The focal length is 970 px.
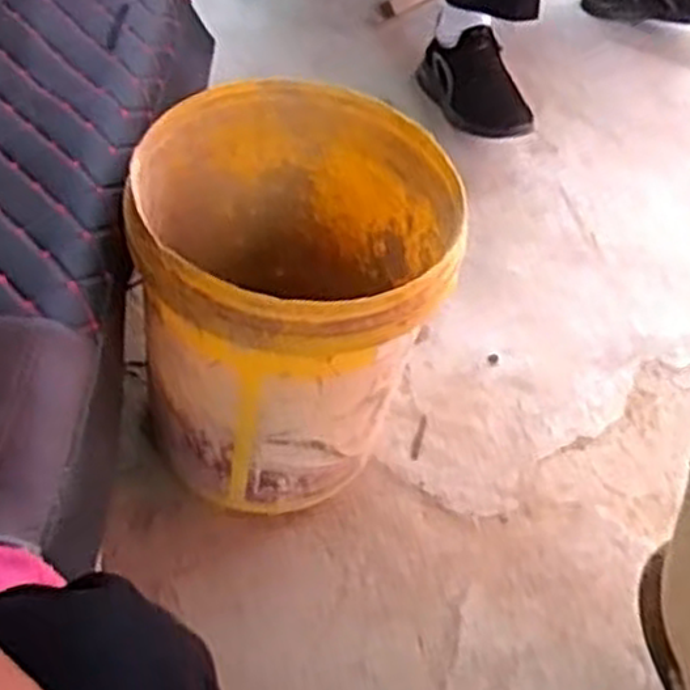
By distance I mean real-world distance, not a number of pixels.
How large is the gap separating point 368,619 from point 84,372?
428 millimetres

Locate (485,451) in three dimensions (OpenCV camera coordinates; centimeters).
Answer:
(16.2, 12.2, 115.6)

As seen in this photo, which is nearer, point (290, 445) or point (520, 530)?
point (290, 445)

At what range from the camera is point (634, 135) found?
5.244ft

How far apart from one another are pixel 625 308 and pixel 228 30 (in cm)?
78.8

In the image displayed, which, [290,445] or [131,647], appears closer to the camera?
[131,647]

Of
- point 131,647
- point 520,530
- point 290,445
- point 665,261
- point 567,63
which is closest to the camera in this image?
point 131,647

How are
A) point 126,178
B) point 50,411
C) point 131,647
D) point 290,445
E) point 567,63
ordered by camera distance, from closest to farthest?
point 131,647 < point 50,411 < point 126,178 < point 290,445 < point 567,63

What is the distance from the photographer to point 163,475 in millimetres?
1107

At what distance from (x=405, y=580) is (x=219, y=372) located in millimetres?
328

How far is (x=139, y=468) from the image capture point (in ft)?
3.651

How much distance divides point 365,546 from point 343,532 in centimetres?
2.8

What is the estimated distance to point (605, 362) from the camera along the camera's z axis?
124.7 centimetres

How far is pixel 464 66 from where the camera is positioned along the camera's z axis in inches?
58.50

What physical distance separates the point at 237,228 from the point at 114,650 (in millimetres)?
704

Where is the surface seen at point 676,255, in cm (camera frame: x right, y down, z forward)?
(44.9, -12.4, 134.6)

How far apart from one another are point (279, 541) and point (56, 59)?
556mm

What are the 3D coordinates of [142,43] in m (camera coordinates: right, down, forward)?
(-0.219, -0.325, 1.013)

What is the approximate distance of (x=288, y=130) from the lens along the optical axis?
39.34 inches

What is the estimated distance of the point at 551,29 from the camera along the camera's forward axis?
5.693 ft

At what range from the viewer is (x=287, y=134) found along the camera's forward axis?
100.4 centimetres

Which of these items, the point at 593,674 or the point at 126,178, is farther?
the point at 593,674

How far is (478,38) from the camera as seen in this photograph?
4.786 ft
